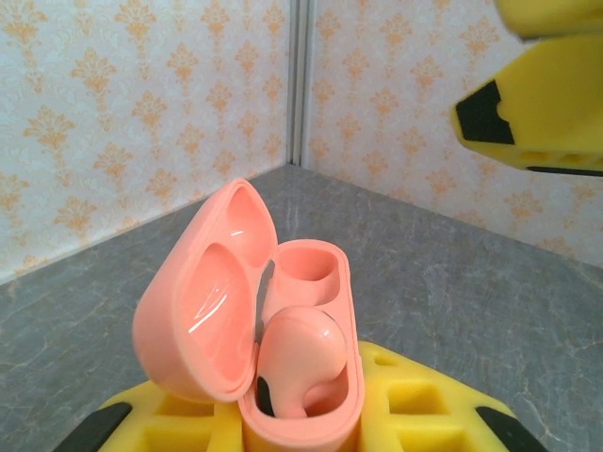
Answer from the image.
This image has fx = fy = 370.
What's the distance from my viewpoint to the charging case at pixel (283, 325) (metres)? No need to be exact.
0.06 metres.
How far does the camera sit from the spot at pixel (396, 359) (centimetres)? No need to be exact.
8 centimetres.
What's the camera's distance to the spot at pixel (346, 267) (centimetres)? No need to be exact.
9 centimetres.
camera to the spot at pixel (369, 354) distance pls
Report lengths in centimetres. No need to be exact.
8 centimetres.
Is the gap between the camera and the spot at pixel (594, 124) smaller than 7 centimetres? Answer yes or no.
No.
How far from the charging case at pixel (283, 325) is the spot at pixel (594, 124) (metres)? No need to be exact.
0.12 metres.
